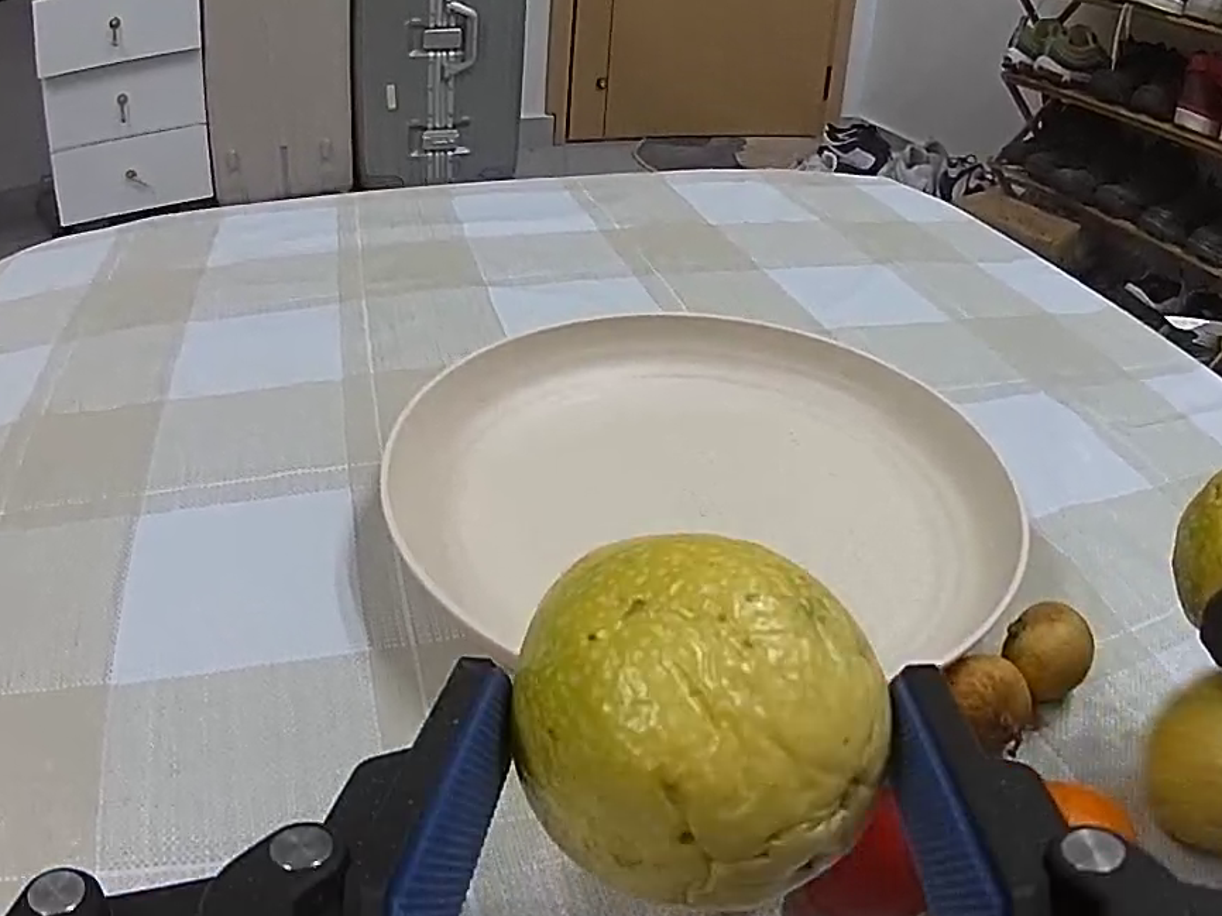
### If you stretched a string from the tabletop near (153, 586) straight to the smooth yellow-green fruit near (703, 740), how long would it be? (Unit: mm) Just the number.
256

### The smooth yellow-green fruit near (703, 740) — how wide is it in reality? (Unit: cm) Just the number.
5

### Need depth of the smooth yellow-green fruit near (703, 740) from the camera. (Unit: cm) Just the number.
10

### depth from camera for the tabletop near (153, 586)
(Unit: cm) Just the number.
26

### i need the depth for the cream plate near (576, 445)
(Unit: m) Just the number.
0.35

